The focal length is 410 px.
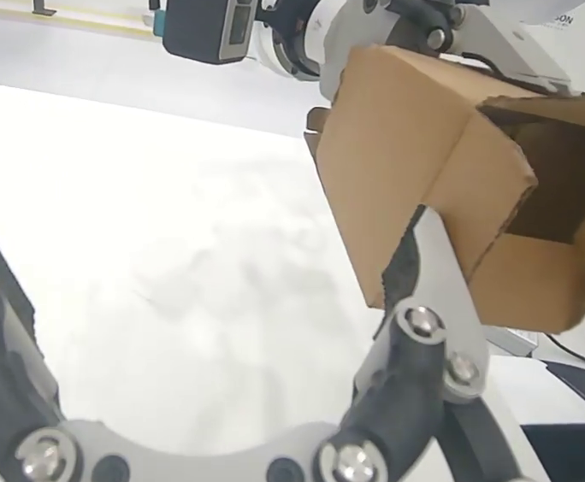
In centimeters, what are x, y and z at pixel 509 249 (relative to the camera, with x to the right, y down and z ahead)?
(6.9, 0.2, 15.0)

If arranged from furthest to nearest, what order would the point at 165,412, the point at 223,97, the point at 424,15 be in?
the point at 223,97 → the point at 165,412 → the point at 424,15

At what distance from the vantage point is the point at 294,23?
0.798ft

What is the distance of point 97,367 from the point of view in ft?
0.897

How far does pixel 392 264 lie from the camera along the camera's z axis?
11.7 centimetres

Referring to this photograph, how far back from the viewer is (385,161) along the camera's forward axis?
155mm

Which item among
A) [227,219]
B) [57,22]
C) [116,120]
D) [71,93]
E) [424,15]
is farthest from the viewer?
[57,22]

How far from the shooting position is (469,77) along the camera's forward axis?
0.152 m

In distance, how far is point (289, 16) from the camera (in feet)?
0.790

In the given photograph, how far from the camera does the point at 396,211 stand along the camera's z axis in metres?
0.145

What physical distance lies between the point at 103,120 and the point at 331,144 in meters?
0.416

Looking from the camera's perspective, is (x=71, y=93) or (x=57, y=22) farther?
(x=57, y=22)

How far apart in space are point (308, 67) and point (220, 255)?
202 mm

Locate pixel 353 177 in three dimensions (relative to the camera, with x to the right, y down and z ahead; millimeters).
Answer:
(25, -27, 180)

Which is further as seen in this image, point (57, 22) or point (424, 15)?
point (57, 22)

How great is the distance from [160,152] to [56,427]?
1.543 ft

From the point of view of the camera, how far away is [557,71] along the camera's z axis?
6.20 inches

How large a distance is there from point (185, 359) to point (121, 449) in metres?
0.255

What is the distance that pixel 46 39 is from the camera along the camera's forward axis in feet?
6.861

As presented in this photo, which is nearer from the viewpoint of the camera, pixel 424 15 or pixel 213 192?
pixel 424 15

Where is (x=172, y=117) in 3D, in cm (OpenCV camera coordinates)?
(-17.2, -17.9, 56.7)

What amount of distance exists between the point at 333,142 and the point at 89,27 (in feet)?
9.729

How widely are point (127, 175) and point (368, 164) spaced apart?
346 mm
